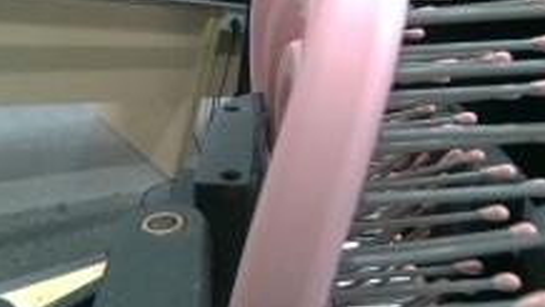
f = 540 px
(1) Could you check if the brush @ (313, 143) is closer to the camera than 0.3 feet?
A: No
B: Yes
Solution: B
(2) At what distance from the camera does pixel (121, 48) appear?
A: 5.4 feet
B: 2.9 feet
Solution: A
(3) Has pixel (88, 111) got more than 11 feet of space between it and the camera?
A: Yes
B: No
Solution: B
